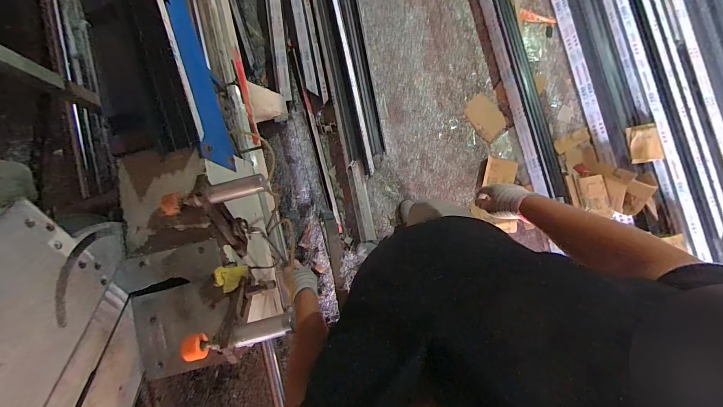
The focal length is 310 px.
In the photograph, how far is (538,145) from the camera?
4.808 feet

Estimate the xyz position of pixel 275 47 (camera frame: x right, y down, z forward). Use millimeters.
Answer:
(-424, -773, 1549)

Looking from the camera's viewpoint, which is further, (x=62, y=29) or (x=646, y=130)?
(x=646, y=130)

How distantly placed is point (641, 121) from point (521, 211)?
1426 mm

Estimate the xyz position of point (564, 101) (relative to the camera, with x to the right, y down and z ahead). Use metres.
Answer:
(1.023, -0.511, 1.573)

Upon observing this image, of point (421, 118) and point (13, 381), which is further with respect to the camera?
point (421, 118)

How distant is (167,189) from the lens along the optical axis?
63.5 centimetres

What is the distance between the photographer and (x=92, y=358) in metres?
0.492

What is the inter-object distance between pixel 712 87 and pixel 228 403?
2452mm

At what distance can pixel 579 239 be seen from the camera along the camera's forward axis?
20.39 inches

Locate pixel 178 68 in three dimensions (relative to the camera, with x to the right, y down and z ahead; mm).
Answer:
(-365, -268, 623)

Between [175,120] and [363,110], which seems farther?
[363,110]

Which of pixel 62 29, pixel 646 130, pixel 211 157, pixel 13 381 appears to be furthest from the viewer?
pixel 646 130

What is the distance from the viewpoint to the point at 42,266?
0.464 meters

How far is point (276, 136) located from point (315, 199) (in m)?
0.374

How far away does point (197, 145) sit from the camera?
624 millimetres

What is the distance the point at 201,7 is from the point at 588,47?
174.9 centimetres

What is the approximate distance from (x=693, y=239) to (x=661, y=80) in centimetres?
76.8

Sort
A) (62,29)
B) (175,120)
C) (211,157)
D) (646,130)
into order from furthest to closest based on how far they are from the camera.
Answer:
1. (646,130)
2. (62,29)
3. (211,157)
4. (175,120)

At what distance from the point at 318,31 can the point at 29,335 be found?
1.547 metres

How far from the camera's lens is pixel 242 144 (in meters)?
1.056

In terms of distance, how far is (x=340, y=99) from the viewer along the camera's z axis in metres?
1.509

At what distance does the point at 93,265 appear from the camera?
0.541 m
